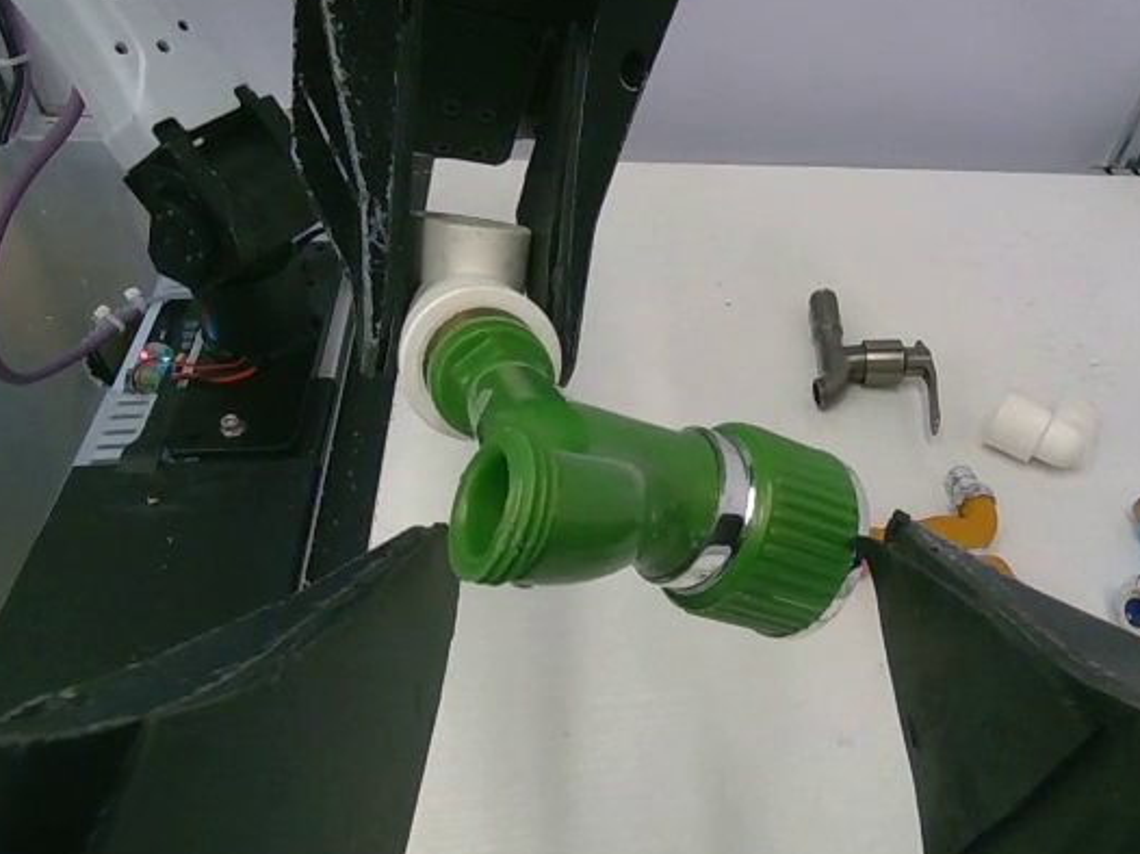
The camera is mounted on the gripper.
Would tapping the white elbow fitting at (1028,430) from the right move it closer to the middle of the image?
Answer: yes
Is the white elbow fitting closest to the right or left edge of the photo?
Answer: right
